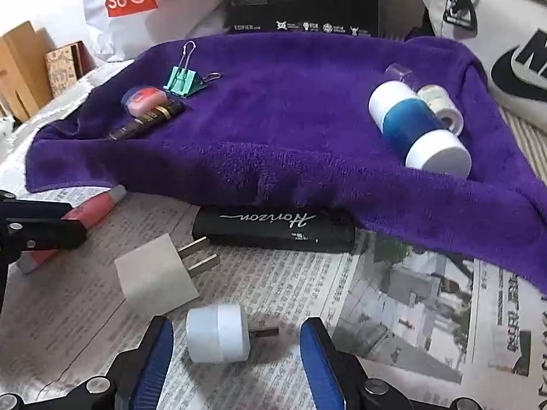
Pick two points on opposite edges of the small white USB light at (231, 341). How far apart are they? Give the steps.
True size ~ 2.2 cm
Opposite edges: (230, 304), (233, 362)
Apparent size = sqrt((233 - 230)**2 + (362 - 304)**2) = 58 px
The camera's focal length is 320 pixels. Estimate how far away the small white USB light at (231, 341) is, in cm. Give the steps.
Distance from the camera = focal length * true size / apparent size = 320 * 2.2 / 58 = 12.1 cm
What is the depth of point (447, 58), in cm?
20.3
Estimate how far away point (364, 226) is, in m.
0.15
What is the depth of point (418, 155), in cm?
13.6
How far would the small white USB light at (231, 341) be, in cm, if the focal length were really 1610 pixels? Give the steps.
Distance from the camera = focal length * true size / apparent size = 1610 * 2.2 / 58 = 61.1 cm
